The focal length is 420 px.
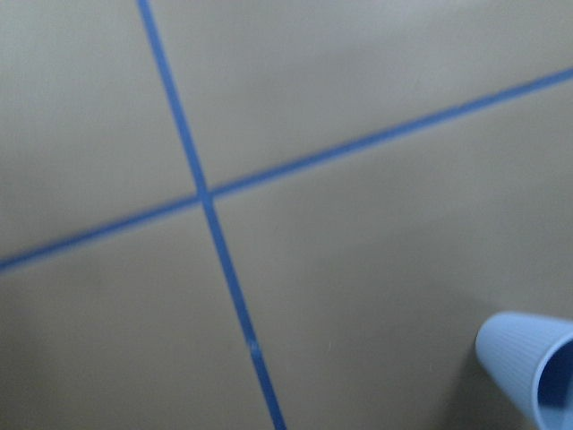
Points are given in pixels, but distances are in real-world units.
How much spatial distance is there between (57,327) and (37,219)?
0.092m

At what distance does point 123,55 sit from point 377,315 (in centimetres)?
30.3

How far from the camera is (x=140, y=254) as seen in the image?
13.66 inches

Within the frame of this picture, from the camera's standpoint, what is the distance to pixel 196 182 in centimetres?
34.6

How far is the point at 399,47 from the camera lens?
347 mm

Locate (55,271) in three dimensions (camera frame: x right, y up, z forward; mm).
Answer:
(-193, -45, 346)

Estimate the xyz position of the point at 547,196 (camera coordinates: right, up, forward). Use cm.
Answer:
(22.1, 1.8, 35.3)

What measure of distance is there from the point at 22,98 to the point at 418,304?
1.217 ft

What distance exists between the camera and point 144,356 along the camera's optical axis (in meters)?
0.349

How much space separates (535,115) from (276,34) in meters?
0.229

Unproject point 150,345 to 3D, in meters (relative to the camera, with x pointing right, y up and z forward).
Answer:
(-0.114, -0.107, 0.349)

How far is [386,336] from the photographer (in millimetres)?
353

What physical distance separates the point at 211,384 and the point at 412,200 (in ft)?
0.753

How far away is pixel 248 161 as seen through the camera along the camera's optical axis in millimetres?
347

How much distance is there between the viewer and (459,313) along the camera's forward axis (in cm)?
35.4

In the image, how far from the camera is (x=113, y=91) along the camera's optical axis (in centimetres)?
34.3

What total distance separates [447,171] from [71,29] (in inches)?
13.11

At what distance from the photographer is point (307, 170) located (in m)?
0.348
